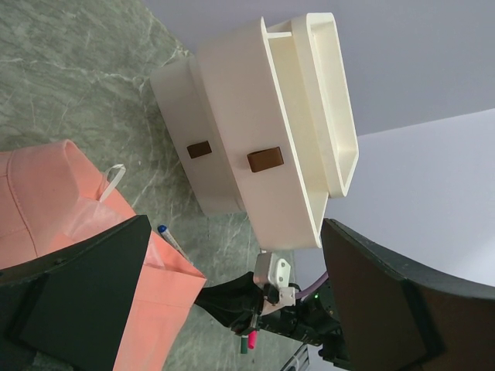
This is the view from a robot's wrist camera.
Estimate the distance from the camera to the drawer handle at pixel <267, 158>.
The camera is 32.6 cm from the drawer handle at pixel <267, 158>.
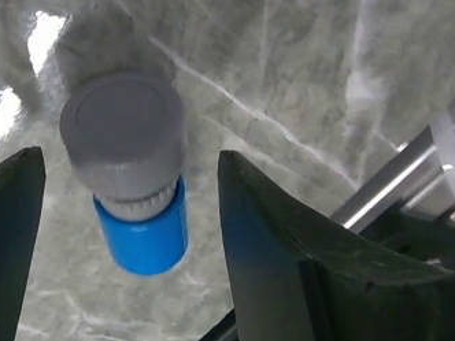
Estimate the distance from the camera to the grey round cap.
The camera is 13.7 cm from the grey round cap.
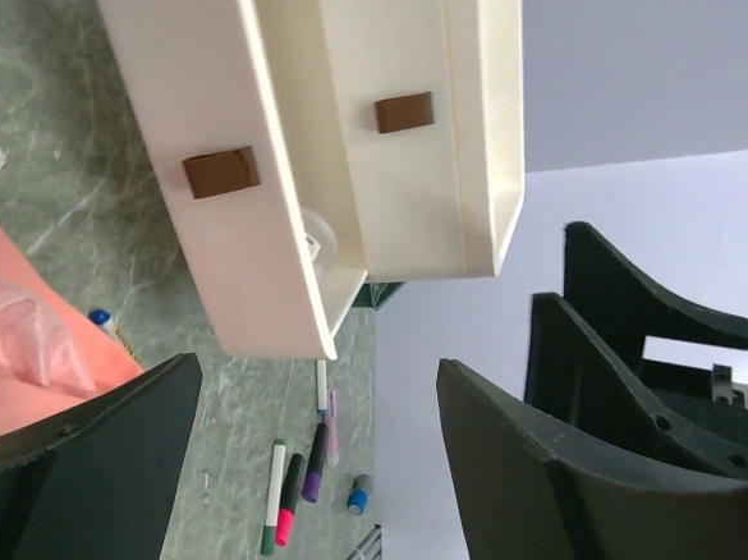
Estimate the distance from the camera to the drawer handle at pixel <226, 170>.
The camera is 25.7 cm from the drawer handle at pixel <226, 170>.
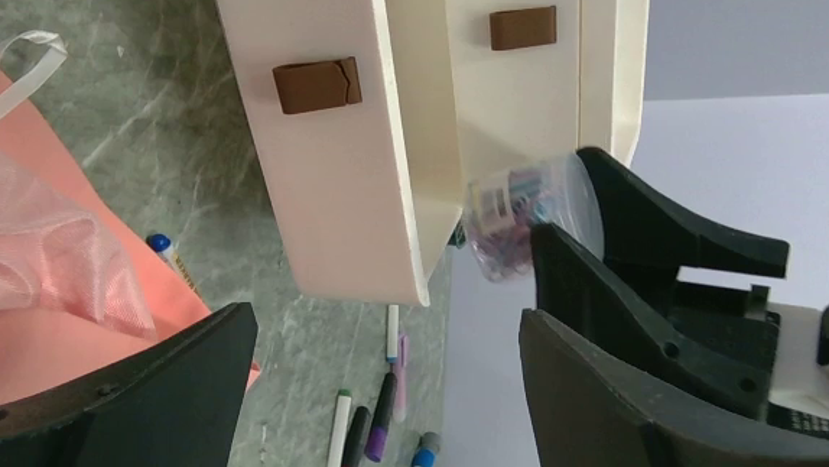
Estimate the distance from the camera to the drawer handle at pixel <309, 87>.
The camera is 25.1 cm from the drawer handle at pixel <309, 87>.
